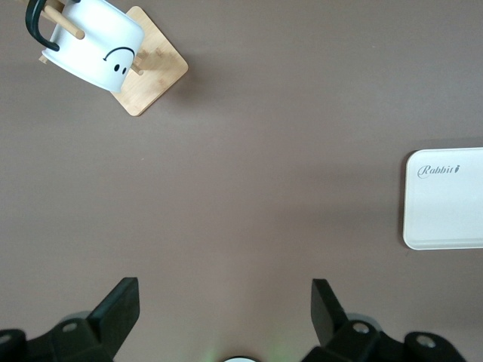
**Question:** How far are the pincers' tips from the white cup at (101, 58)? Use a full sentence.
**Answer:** Measured from the fingertips, the white cup at (101, 58) is 314mm away.

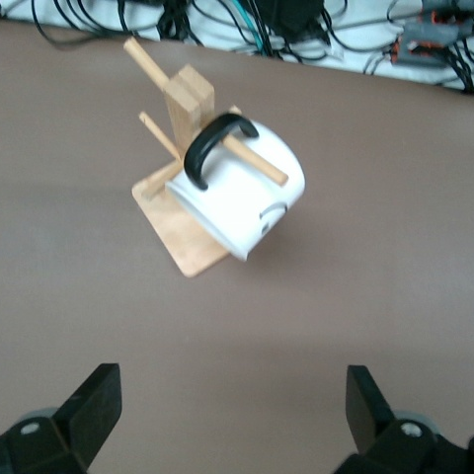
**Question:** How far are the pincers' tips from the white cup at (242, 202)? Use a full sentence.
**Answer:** Measured from the fingertips, the white cup at (242, 202) is 164mm away.

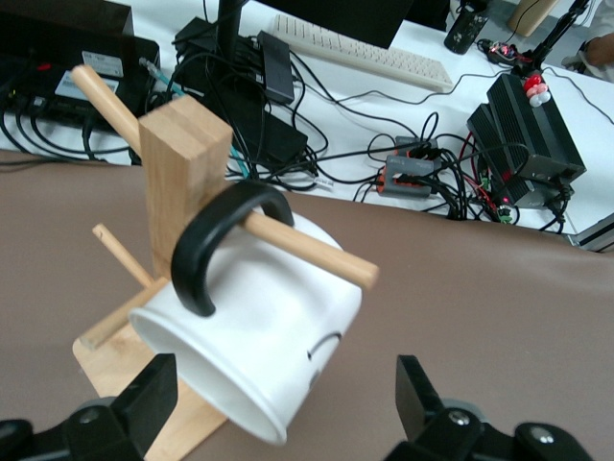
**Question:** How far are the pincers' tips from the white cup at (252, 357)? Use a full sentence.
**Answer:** Measured from the fingertips, the white cup at (252, 357) is 22mm away.

